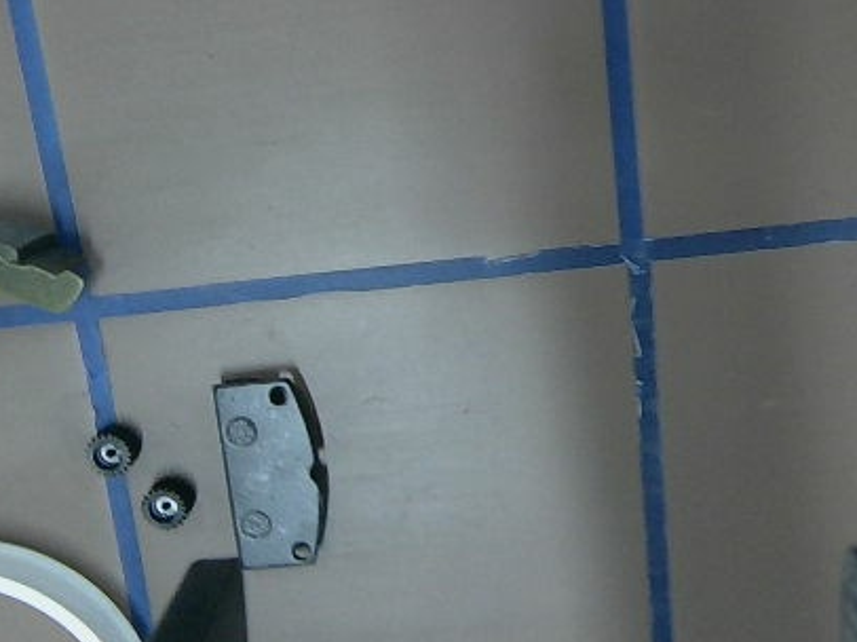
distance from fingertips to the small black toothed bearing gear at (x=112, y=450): 323 mm
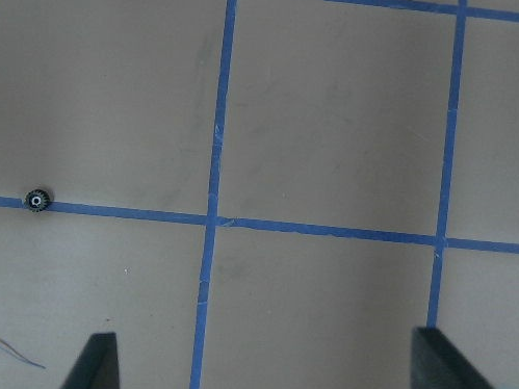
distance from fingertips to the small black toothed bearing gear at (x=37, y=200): 377 mm
